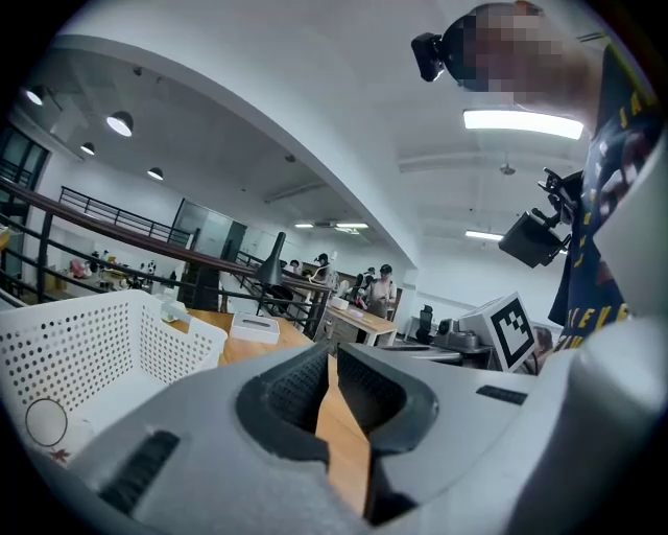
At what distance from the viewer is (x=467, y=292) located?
3392 millimetres

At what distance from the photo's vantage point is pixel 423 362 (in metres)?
0.069

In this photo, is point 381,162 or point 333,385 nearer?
point 333,385

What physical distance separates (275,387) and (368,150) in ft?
8.320

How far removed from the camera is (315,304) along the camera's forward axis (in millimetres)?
1760

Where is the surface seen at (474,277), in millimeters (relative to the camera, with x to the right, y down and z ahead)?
(3782, 313, 3341)

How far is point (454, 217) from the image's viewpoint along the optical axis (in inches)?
120.89

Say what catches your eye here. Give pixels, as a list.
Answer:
- basket wall (73, 345)

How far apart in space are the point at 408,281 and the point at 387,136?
12.391ft

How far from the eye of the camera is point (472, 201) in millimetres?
2452

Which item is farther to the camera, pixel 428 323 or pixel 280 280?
pixel 428 323

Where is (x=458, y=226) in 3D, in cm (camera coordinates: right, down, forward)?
(315.4, -98.6, 324.4)

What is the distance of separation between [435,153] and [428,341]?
3.877 m

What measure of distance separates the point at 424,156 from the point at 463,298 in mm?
3582

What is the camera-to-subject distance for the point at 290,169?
12.069ft

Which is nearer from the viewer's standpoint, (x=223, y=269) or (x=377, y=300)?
(x=223, y=269)

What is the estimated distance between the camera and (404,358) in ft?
0.254

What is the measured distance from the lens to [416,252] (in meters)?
4.042
